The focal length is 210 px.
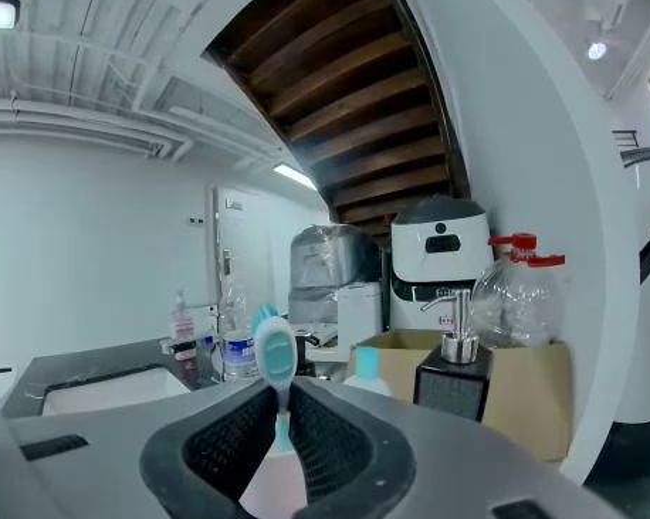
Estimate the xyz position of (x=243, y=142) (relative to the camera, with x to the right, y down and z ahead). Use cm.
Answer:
(-91.3, -140.8, 226.1)

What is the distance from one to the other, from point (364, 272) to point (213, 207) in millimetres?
2131

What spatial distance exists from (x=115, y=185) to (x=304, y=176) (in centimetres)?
245.6

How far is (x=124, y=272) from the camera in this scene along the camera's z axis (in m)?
1.535

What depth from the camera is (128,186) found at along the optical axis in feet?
5.301

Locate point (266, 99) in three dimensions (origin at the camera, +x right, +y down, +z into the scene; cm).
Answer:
(-43.7, -134.8, 153.9)

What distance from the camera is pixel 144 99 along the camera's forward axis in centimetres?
116.6

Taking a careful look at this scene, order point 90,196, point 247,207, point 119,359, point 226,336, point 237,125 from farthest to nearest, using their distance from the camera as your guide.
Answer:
point 247,207
point 237,125
point 90,196
point 119,359
point 226,336

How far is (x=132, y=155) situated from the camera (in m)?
1.647

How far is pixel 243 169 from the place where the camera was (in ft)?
9.656

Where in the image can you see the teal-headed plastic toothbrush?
(277, 348)

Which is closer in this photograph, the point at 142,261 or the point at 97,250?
the point at 97,250

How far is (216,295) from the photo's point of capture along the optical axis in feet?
7.925

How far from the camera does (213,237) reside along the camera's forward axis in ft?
8.139

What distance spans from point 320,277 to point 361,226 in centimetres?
124.0

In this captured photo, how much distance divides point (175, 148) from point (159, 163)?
269 millimetres

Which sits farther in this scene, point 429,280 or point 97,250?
point 97,250

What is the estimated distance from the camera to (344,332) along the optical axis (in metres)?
0.881
